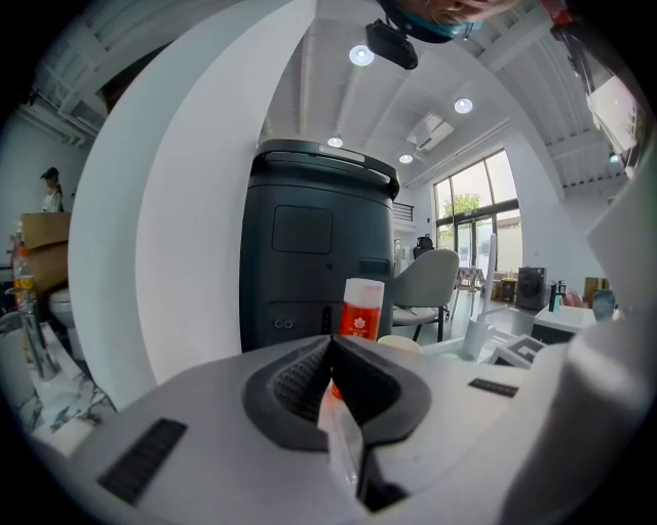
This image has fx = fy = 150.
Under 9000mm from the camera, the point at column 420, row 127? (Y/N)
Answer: Y
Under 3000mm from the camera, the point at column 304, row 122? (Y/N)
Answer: N
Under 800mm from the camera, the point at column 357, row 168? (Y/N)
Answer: Y
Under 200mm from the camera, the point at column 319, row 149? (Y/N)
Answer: N
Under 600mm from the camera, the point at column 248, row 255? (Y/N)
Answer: Y
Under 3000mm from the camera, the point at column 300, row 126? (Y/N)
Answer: N
